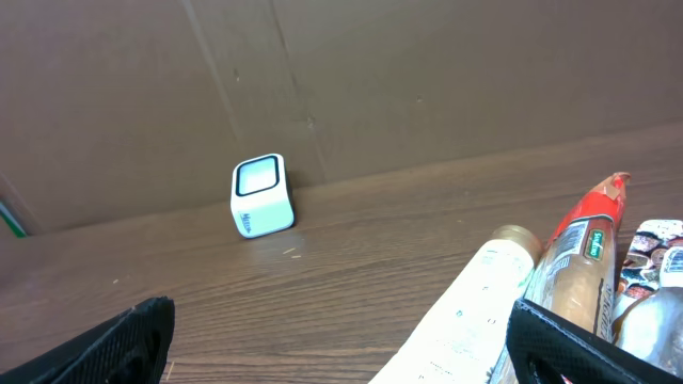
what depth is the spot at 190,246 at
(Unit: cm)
Measured from the camera, the spot at 190,246 is 57.5 cm away.
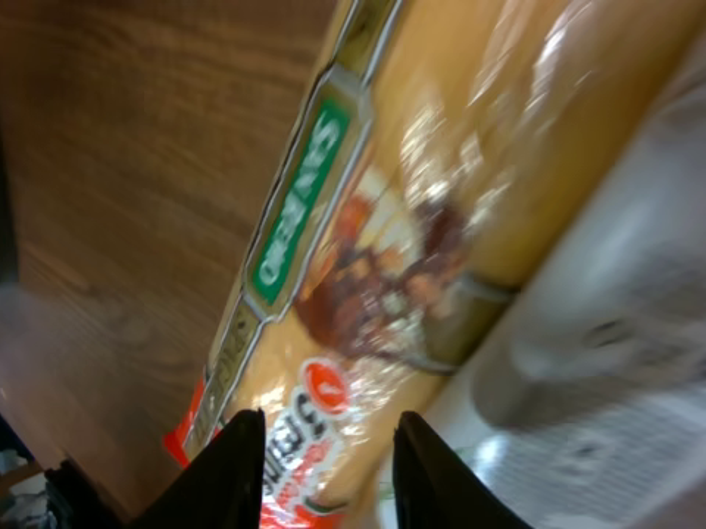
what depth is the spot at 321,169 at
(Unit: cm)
Measured from the camera, the spot at 321,169 is 13.0 cm away.
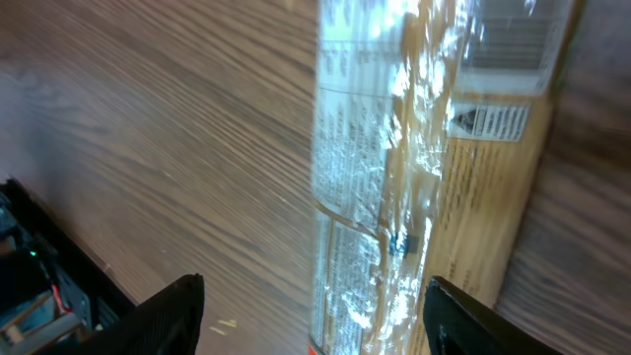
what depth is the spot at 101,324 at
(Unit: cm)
Measured from the camera, the spot at 101,324 is 38.5 cm away.
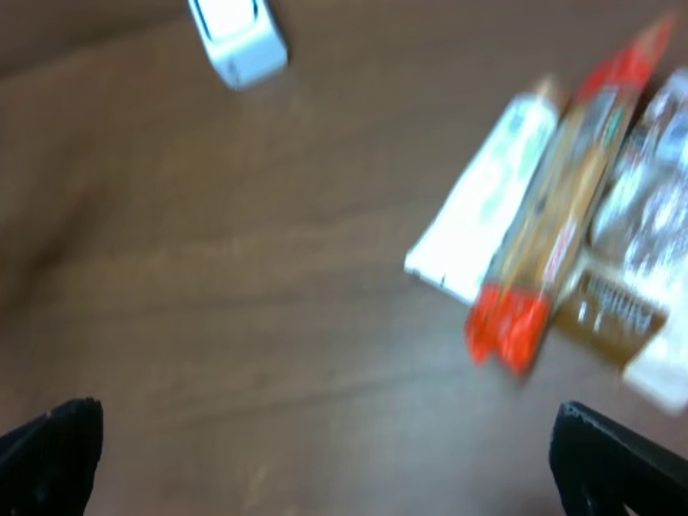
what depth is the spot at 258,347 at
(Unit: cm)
Measured from the camera, the spot at 258,347 is 50.0 cm away.
